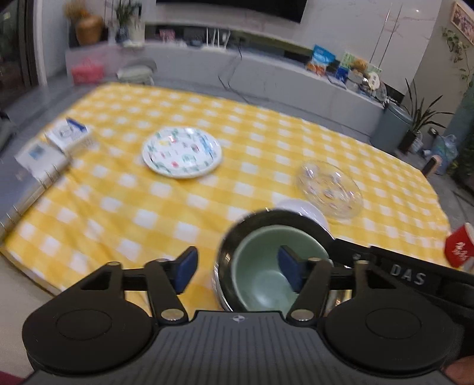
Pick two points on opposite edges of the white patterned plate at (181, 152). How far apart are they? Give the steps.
Physical size ~ 15.1 cm
Edge pixels: (141, 152), (222, 153)
Size in the image = sqrt((222 - 141)**2 + (153 - 152)**2) = 81 px
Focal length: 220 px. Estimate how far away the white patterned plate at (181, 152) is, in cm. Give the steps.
Distance from the camera = focal length * physical size / size in the image = 220 * 15.1 / 81 = 41.0 cm
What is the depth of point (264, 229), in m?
0.206
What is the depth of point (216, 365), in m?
0.041
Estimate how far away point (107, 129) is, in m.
0.421
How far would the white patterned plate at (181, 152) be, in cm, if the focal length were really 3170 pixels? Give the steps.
Distance from the camera = focal length * physical size / size in the image = 3170 * 15.1 / 81 = 591.0 cm
